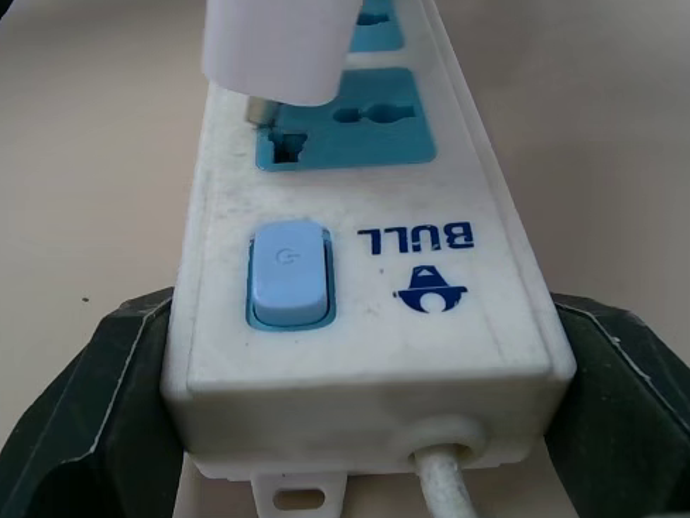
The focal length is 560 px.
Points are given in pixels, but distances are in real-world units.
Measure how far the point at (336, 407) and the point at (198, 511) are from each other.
0.044 metres
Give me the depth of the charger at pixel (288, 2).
0.075 metres
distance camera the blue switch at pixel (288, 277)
0.079 metres
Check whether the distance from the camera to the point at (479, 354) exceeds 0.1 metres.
nope
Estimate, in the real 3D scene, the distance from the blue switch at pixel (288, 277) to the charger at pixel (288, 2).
0.038 metres
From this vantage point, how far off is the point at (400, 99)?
0.112 metres
